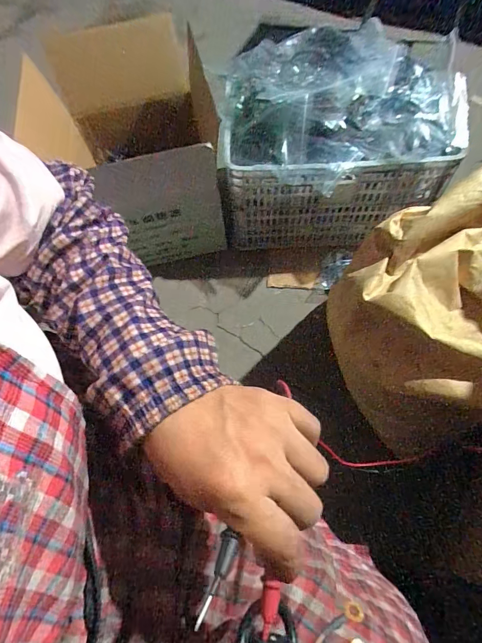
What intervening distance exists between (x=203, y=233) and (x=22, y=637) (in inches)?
39.60

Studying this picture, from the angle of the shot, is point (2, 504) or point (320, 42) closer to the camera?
point (2, 504)

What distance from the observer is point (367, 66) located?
2.588 feet

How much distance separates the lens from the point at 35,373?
0.621 ft

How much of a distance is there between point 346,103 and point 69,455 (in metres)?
0.88

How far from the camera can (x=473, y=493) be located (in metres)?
0.52

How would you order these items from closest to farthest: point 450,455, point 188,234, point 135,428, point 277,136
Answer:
point 135,428 → point 450,455 → point 277,136 → point 188,234

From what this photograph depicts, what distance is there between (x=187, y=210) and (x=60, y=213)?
2.492ft

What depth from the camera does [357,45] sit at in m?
0.79

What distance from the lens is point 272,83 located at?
83.2 centimetres

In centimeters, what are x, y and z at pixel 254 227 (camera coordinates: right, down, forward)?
(4.1, -28.5, 109.2)

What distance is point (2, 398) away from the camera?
0.17 m

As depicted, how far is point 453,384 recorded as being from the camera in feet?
1.82

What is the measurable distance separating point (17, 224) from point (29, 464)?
0.16 m

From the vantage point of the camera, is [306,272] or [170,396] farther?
[306,272]

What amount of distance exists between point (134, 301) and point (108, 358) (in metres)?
0.04

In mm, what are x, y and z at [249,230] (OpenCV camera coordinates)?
(26, -279, 1105)

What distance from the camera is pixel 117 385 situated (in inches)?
8.81

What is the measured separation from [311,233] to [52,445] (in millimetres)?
1010

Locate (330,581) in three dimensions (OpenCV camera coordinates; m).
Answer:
(0.074, 0.214, 0.298)

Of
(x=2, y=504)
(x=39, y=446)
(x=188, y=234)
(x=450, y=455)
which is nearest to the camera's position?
(x=2, y=504)

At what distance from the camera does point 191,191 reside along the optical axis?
3.102 feet

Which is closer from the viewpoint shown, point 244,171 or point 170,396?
point 170,396
